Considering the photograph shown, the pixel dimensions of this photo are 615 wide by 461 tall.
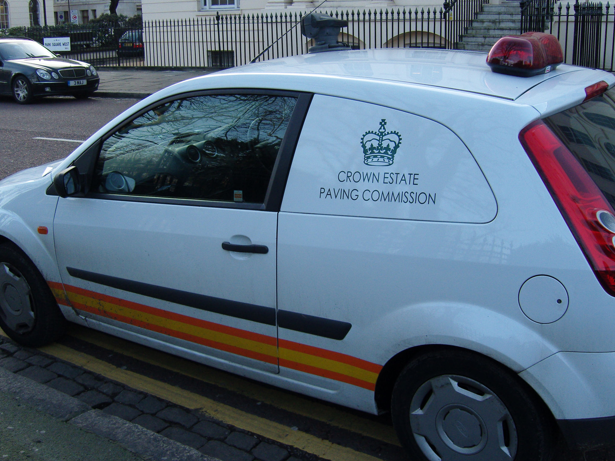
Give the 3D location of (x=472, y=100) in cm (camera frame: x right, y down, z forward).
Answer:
(60, -47, 256)

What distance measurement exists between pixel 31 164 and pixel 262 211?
7.39 metres

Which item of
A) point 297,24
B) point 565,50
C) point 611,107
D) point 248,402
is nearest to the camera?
point 611,107

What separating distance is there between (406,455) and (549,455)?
2.16 feet

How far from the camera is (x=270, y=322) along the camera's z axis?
9.83ft

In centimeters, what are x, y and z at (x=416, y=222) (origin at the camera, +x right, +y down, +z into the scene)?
(40, -3, 258)

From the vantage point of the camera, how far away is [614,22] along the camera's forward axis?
1475 centimetres

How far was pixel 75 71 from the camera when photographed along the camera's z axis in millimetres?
17173

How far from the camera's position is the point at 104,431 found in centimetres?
327

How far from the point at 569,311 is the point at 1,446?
8.19 ft

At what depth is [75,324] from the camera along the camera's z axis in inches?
173

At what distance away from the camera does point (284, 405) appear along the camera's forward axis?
11.5 feet

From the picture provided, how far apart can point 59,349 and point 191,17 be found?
70.9ft

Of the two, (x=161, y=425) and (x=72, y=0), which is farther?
(x=72, y=0)

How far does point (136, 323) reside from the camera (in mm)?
3558

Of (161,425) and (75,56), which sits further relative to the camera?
(75,56)

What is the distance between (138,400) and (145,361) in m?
0.46

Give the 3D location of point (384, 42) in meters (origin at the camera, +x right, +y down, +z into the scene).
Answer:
(2.23, -5.46, 20.34)

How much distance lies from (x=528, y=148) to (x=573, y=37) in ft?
51.8

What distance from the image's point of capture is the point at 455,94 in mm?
2609

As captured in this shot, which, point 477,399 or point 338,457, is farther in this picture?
point 338,457

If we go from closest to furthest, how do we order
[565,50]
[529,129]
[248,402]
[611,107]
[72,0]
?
[529,129]
[611,107]
[248,402]
[565,50]
[72,0]

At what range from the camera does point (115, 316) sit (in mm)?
3642
